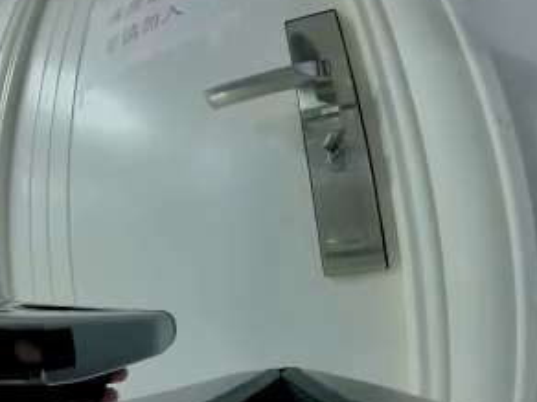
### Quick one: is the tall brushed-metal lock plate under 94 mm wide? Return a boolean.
True

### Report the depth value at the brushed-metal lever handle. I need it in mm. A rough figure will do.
~258 mm.

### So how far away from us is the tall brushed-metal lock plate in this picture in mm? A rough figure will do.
~294 mm.

